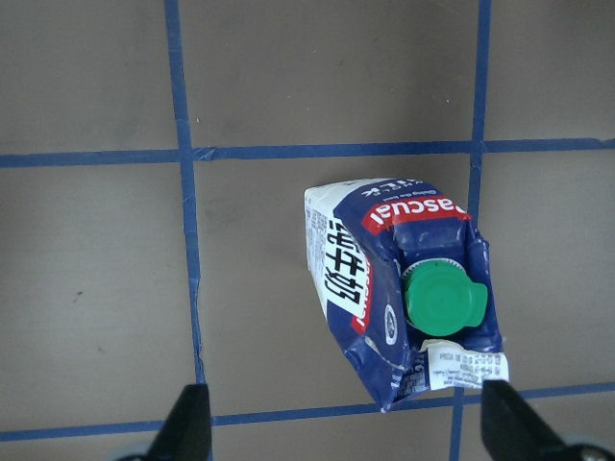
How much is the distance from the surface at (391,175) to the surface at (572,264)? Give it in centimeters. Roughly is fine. 19 centimeters
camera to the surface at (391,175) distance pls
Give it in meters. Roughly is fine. 0.37 meters
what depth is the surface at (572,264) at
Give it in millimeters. 406 millimeters
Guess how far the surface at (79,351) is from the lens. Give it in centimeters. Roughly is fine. 38 centimeters
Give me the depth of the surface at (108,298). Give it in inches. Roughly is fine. 15 inches
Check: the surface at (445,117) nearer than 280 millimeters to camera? No
